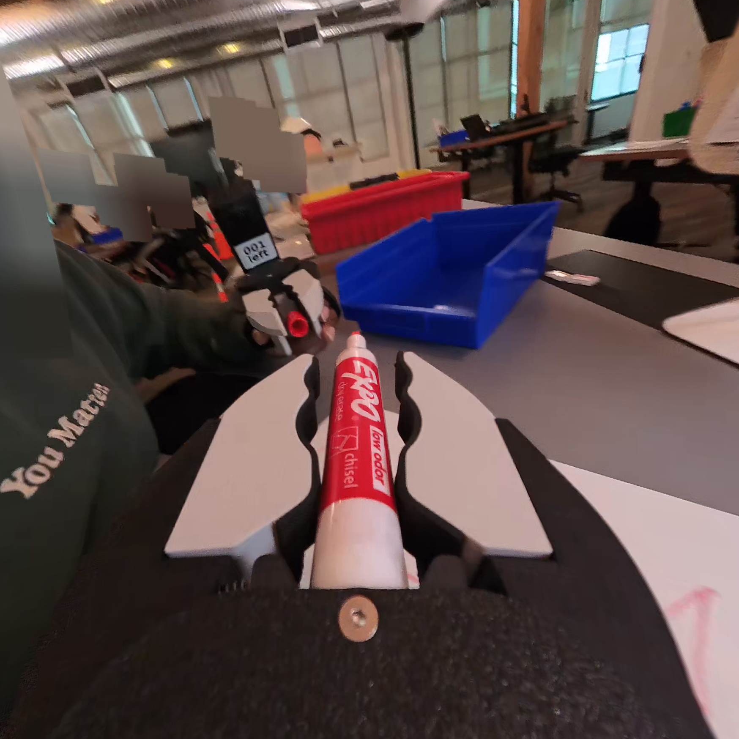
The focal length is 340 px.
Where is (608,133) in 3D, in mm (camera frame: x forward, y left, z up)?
(5106, -3380, 3354)

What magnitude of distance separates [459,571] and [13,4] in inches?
252.20

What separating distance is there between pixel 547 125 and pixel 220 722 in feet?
12.14

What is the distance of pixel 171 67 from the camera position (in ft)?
16.03

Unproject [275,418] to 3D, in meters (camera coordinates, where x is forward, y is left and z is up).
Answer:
(0.092, 0.026, -0.014)

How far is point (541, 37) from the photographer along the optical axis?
3536mm

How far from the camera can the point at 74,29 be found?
12.234 ft

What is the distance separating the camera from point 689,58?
3.71 m

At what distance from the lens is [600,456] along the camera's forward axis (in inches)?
10.21

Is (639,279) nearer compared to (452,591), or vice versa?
(452,591)

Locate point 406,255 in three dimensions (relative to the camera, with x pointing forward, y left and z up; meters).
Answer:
(0.596, -0.061, 0.195)

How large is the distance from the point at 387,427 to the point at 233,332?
24.1 cm

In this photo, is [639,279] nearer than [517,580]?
No

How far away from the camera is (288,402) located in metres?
0.10

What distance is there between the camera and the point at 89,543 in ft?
0.83

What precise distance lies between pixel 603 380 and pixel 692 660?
224mm

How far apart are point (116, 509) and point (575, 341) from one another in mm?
488

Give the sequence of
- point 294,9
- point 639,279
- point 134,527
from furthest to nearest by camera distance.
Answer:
1. point 294,9
2. point 639,279
3. point 134,527

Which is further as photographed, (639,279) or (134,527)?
(639,279)

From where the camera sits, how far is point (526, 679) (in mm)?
43

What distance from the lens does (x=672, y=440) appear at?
0.26 metres

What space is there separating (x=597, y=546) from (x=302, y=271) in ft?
1.09

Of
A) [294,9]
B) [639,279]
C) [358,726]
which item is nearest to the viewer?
[358,726]
